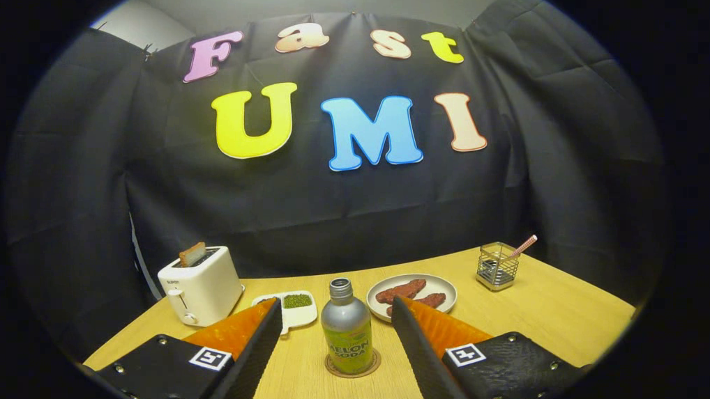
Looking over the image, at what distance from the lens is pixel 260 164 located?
0.680m

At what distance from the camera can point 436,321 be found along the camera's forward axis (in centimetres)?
10.0

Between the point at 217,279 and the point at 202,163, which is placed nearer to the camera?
the point at 217,279

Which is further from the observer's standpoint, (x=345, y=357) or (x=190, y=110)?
(x=190, y=110)

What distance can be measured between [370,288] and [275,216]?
1.304 feet

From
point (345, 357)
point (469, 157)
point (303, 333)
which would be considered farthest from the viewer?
point (469, 157)

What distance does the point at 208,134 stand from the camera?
0.633m

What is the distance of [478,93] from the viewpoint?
0.870 meters

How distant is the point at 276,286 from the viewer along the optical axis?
550 mm

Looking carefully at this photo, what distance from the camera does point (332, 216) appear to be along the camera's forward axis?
0.725 metres

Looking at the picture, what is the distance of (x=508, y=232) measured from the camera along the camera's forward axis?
34.46 inches

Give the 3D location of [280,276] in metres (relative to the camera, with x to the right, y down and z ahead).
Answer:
(-0.245, 0.292, 0.684)

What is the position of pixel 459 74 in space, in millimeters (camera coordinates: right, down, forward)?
(520, -701, 861)

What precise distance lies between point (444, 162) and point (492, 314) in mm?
636

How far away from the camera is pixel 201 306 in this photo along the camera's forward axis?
1.057 feet

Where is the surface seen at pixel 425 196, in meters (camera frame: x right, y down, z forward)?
(0.254, -0.014, 0.794)

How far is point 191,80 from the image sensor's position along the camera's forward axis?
615 mm

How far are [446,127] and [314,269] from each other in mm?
781

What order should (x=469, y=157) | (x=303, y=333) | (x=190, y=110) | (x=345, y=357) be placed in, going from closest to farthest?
(x=345, y=357) < (x=303, y=333) < (x=190, y=110) < (x=469, y=157)

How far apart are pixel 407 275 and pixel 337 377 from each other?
319 mm

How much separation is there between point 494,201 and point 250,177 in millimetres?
964

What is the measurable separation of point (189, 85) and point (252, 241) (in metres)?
0.762

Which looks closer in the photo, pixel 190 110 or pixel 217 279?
pixel 217 279
